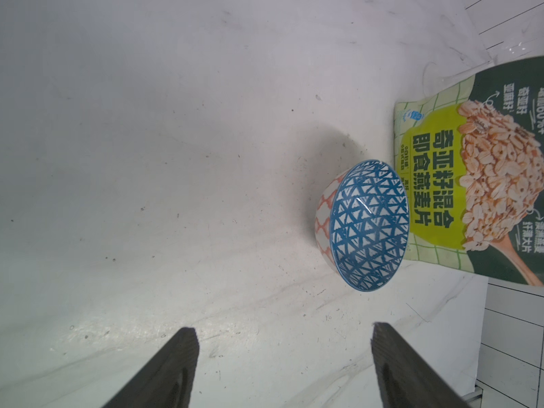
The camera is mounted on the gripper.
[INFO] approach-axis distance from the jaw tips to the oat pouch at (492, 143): 18.0 cm
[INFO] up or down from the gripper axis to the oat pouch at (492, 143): up
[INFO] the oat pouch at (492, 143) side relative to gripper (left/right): right
